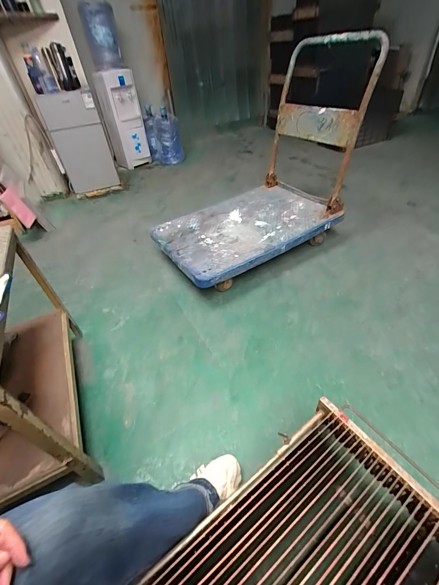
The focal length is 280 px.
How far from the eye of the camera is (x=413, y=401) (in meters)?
0.84

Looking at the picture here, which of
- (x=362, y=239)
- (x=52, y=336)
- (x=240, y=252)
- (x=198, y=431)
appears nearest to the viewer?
(x=198, y=431)

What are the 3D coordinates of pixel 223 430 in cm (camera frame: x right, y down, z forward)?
(1.3, 42.5, 85.2)

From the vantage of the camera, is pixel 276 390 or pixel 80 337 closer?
pixel 276 390

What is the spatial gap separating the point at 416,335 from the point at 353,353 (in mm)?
263

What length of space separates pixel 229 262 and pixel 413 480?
2.986 feet

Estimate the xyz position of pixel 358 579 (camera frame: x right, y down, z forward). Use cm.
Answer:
(21.5, 44.3, 42.6)

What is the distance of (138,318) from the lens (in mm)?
1212

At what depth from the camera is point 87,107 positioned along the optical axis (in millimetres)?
1877

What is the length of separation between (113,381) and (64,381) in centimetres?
19.6

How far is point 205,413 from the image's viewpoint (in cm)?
89.3

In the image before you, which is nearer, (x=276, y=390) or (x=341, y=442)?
(x=341, y=442)

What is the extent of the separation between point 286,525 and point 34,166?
8.296ft

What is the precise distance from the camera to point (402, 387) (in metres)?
0.89

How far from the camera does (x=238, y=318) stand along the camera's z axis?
1182 millimetres

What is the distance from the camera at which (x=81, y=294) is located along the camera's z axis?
1.39 metres

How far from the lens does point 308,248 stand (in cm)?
149.7

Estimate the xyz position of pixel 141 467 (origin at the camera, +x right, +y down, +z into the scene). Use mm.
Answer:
(-221, 498, 785)

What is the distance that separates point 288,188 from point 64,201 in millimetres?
1695

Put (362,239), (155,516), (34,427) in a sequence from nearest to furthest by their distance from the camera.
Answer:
1. (155,516)
2. (34,427)
3. (362,239)

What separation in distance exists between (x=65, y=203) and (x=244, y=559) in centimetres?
237.6

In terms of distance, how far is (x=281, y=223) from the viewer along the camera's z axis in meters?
1.42

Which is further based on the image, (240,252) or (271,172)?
(271,172)
